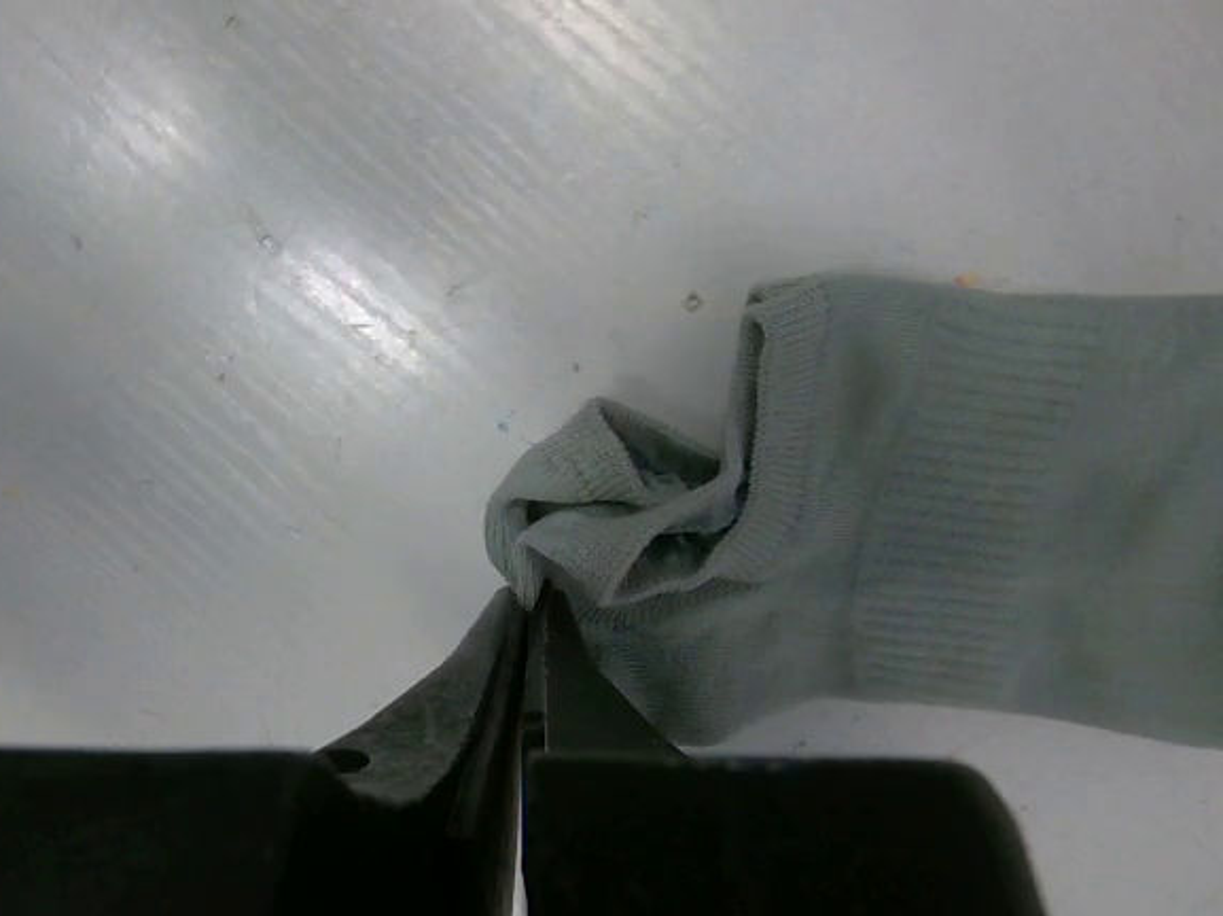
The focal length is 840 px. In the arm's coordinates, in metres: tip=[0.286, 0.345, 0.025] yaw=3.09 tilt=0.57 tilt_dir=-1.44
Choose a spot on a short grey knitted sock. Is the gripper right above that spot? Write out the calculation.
Short grey knitted sock: pixel (956, 503)
Where the gripper would land: (542, 580)
Gap right in the image ≈ 0.072 m
Gap up in the image ≈ 0.020 m
Image right, in the arm's axes = (cos(yaw), sin(yaw)) = (cos(3.09), sin(3.09)) = (-0.999, 0.052)
Image up, in the arm's axes = (-sin(yaw), cos(yaw)) = (-0.052, -0.999)
Move = gap right × image right + gap up × image up = 0.072 × (-0.999, 0.052) + 0.020 × (-0.052, -0.999) = (-0.073, -0.016) m
Target = tip + move = (0.286, 0.345) + (-0.073, -0.016) = (0.213, 0.329) m
Length of the move = √((-0.073)² + (-0.016)²) = 0.075 m
Lined up (within 0.02 m)? 0.075 ≥ 0.02, so no
